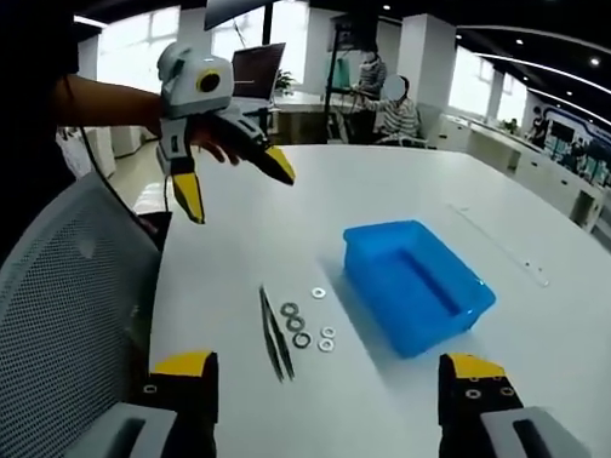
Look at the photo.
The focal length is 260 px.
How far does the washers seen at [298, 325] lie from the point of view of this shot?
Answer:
~25.4 cm
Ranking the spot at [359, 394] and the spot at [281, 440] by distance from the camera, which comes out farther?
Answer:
The spot at [359, 394]
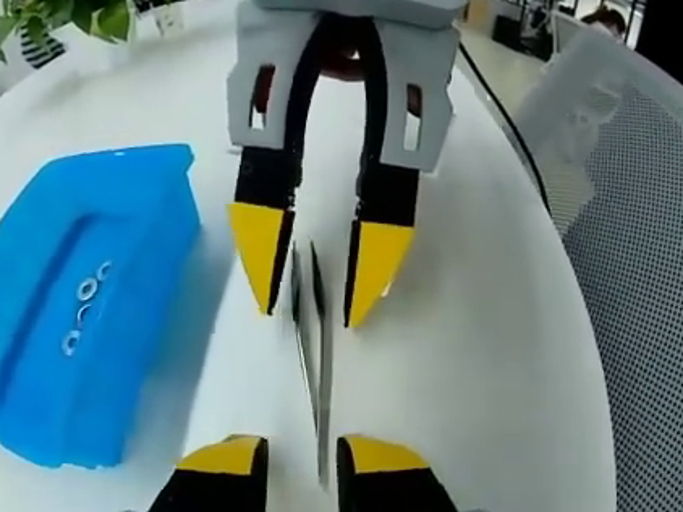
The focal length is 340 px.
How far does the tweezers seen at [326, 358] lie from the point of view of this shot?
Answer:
~14.9 cm
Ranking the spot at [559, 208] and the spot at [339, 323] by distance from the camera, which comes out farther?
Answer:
The spot at [559, 208]
